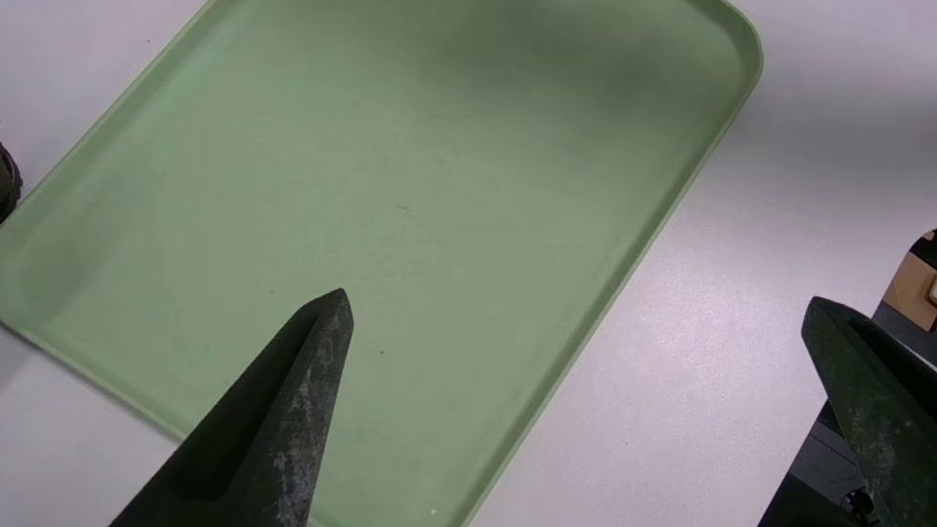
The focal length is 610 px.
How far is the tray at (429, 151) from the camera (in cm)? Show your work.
True size ≈ 27.4 cm
Edge pixels: (175, 38), (600, 317)
Apparent size = √((600 − 175)² + (317 − 38)²) = 508 px
Distance from the camera = focal length × true size ÷ apparent size = 610 × 27.4 ÷ 508 = 32.9 cm
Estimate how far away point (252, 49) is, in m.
0.332
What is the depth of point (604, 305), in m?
0.342
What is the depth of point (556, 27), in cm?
36.1
